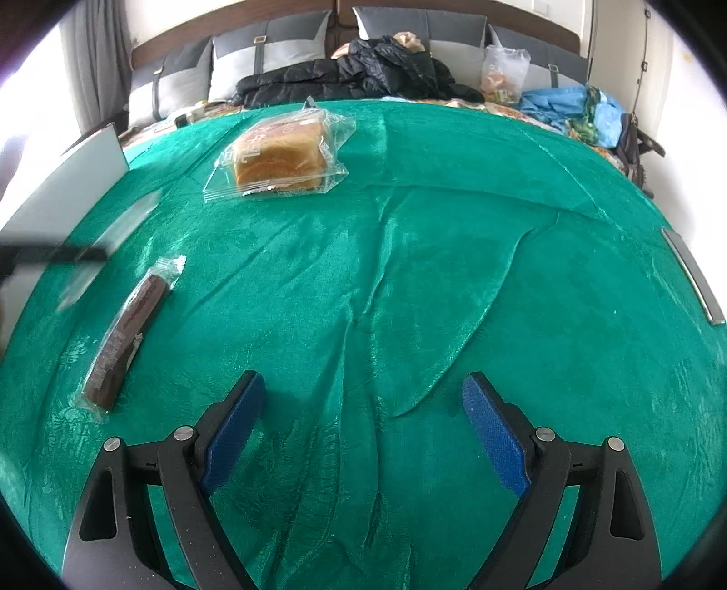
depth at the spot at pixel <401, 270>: 6.3 inches
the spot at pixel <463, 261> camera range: 6.5 inches
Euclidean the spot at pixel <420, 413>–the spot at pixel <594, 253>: 7.9 inches
